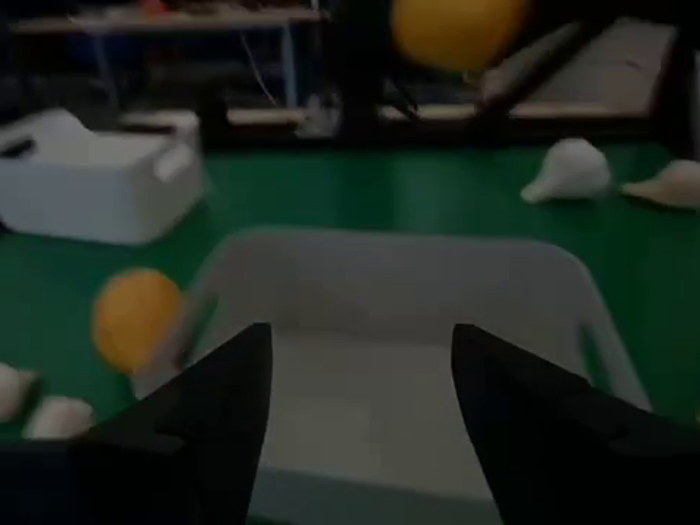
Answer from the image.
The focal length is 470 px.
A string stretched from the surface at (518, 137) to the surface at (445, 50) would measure 40.2 centimetres.
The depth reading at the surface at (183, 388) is 7.1 centimetres.
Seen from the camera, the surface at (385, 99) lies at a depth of 59.7 centimetres.
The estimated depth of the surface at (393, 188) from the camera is 51.1 centimetres.
